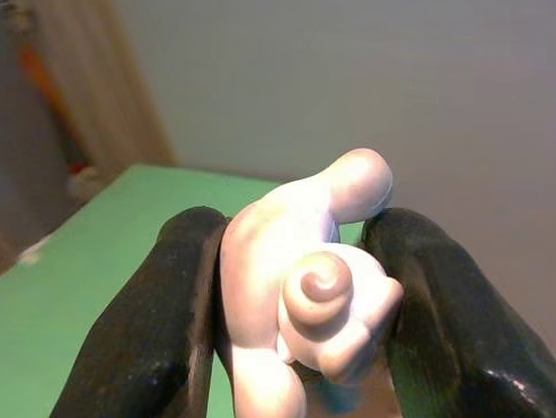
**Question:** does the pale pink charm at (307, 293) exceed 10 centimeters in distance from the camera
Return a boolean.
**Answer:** false

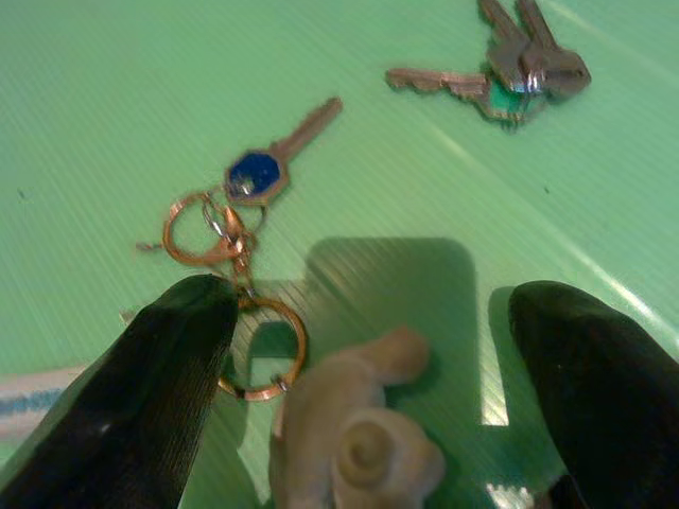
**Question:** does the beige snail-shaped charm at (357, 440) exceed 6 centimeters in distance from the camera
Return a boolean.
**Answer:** true

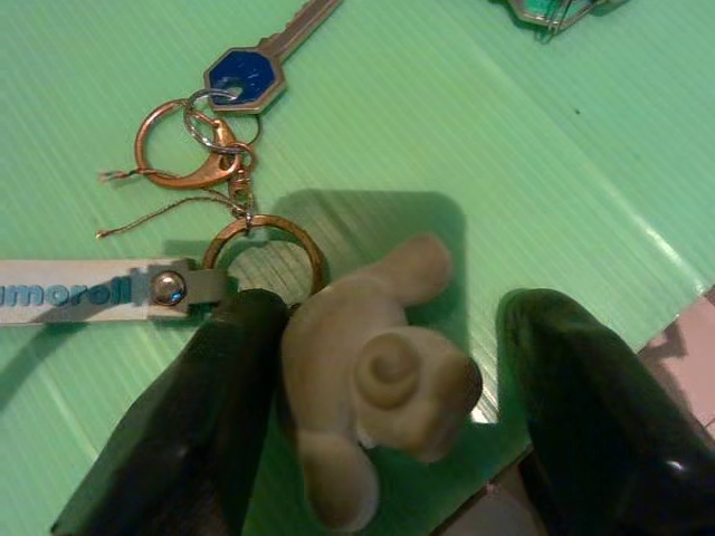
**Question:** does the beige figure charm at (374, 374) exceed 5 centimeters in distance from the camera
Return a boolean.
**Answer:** true

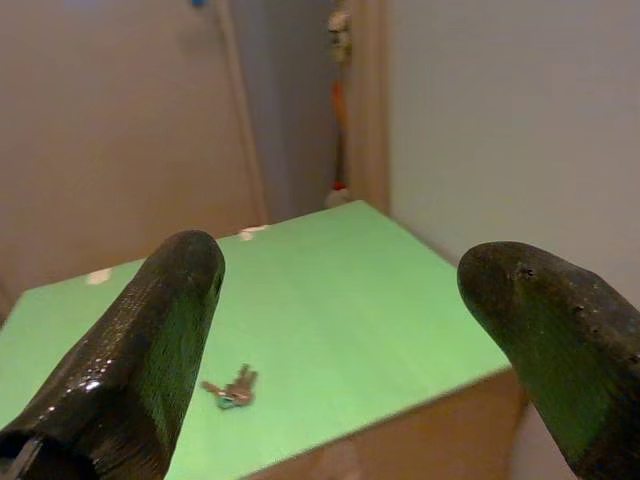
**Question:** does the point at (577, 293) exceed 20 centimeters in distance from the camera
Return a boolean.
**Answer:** false

